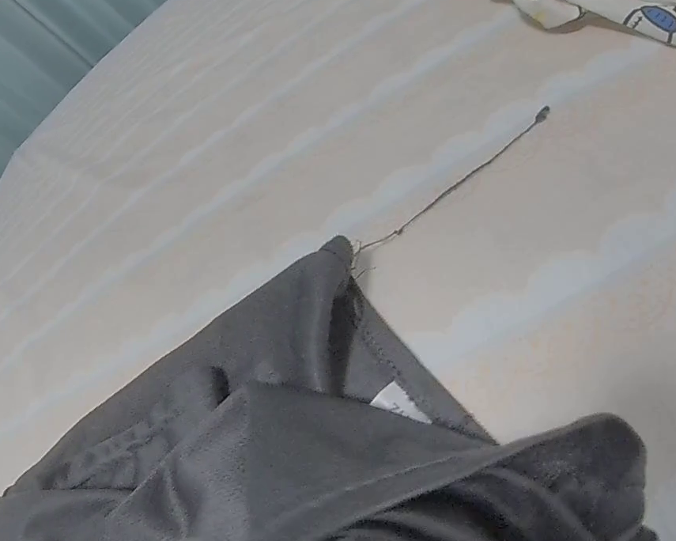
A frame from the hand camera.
- How far is the point at <92, 40> from me, looking through this camera, in mm? No need to be exact. Answer in JSON.
- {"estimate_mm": 1208}
- How far does the point at <39, 223> sit from the point at <162, 343>, in mm? No need to be exact. Answer in JSON.
- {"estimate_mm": 388}
- What margin of depth does the point at <39, 223> have over the point at <162, 343>, in mm? No need to be exact. Answer in JSON.
- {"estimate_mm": 239}
- From the viewpoint of this shot, is the point at <175, 392> under 210 mm away? Answer in JSON.
- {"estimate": true}
- Depth of the point at <196, 303> from the viewer, in mm? No need to be exact. Answer in JSON.
- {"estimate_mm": 208}
- quick q: the point at <628, 212> under 70 mm from the cam? Answer in JSON.
- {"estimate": false}
- Between the point at <628, 212> and the point at <175, 392>, what's the distance, in mm? No need to be exact. Answer in JSON.
- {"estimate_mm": 190}
- Can you tell how far the point at <616, 391> is from the camera, in mm? No need to be exact. Answer in JSON.
- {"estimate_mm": 107}
